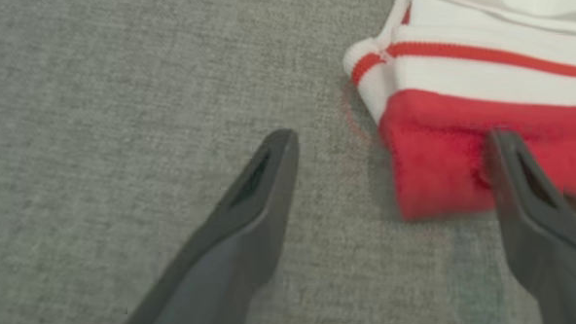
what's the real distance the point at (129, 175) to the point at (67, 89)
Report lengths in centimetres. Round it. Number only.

3

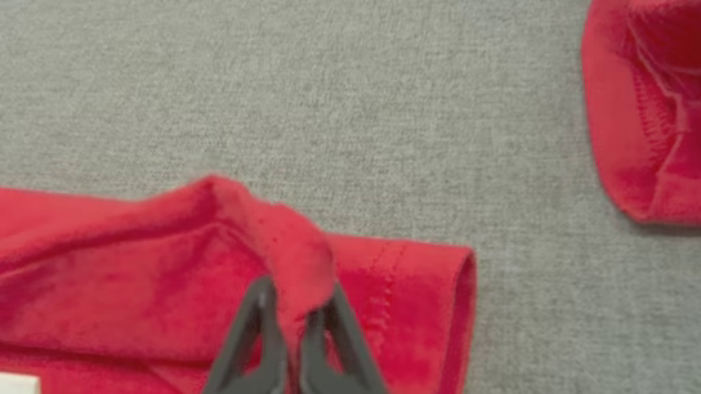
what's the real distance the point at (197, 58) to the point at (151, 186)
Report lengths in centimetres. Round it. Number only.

6

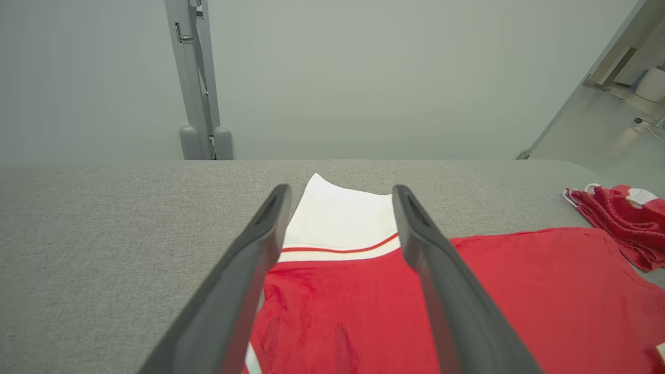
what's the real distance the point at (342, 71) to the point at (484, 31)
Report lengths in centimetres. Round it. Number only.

31

